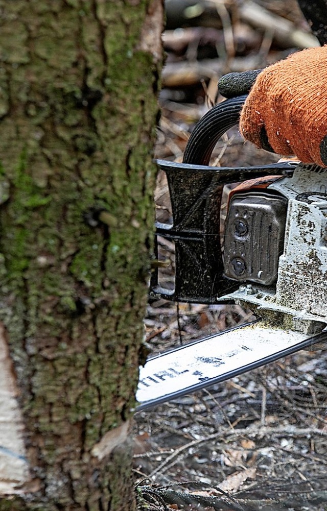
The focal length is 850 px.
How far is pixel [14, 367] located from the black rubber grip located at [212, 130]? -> 0.387m.
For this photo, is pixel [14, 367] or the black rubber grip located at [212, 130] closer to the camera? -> Pixel [14, 367].
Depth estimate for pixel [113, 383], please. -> 0.590m.
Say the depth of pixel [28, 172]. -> 0.538m.
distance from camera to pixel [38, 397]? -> 0.566m.
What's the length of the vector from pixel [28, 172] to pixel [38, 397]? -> 0.150m.
